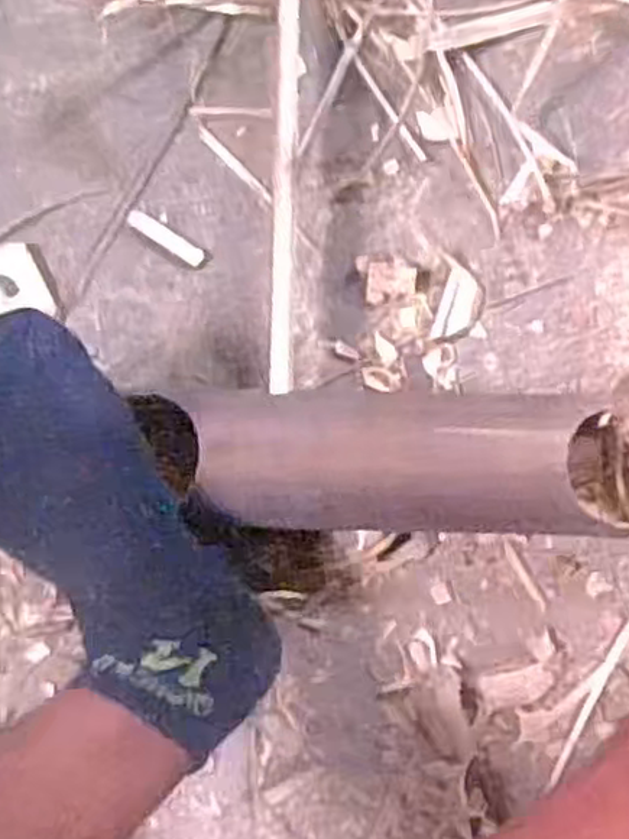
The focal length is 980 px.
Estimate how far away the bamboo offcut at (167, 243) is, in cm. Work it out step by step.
Endpoints: (128, 213), (205, 264)
Actual size ≈ 5.2 cm
Apparent size = sqrt((205 - 128)^2 + (264 - 213)^2) = 92 px
Distance = focal length * actual size / apparent size = 980 * 5.2 / 92 = 55.4 cm
